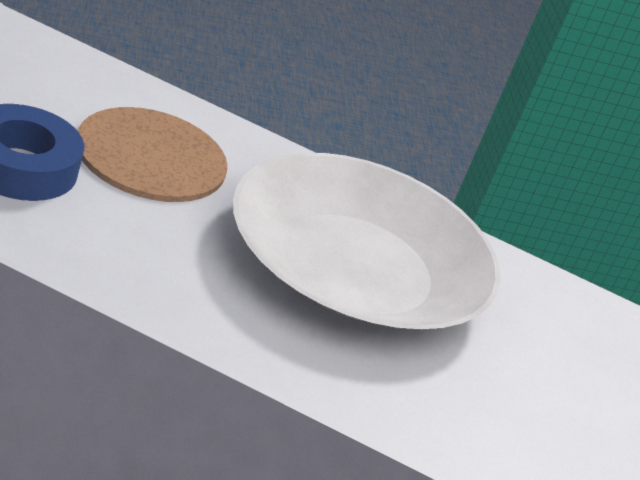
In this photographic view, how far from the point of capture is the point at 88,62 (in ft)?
2.772

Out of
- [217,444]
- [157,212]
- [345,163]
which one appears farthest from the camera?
[345,163]

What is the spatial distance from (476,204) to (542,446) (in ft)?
4.667

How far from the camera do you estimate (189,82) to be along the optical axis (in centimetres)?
301.1

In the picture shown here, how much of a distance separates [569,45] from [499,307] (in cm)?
121.5

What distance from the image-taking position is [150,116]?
809 millimetres

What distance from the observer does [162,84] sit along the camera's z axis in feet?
2.791

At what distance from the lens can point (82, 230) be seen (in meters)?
0.707

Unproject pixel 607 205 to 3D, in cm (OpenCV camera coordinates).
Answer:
(44.2, -5.3, 208.6)

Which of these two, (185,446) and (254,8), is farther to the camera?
(254,8)

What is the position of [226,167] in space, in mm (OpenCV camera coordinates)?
(-54, -42, 789)

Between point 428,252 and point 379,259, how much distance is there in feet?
0.108

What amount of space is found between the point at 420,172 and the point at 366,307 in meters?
2.297

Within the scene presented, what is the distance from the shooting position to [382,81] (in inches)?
129.77

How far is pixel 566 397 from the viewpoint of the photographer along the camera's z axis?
0.719 meters

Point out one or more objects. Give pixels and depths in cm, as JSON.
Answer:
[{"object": "plate", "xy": [366, 241], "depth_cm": 77.2}]

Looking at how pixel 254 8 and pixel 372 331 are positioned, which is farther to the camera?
pixel 254 8

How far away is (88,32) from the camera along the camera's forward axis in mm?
3053
